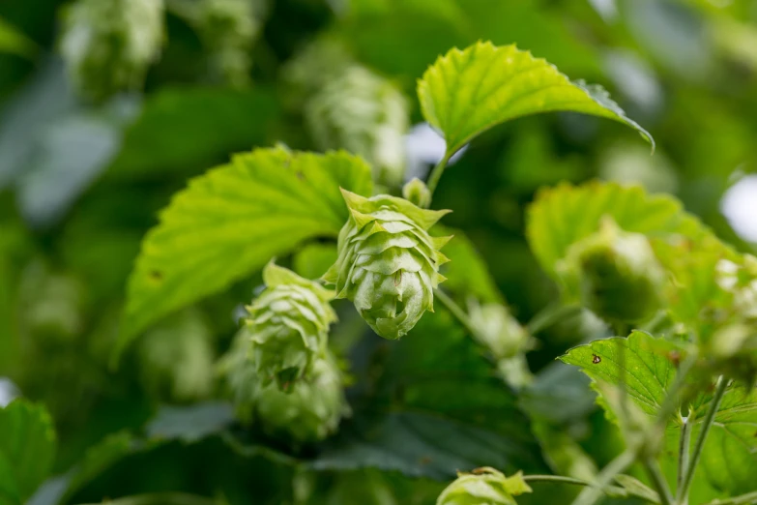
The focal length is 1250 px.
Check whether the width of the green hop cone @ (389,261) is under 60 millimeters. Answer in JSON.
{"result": true}

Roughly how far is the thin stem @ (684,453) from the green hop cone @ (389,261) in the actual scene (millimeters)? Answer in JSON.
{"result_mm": 83}

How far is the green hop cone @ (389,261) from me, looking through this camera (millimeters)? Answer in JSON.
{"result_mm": 297}

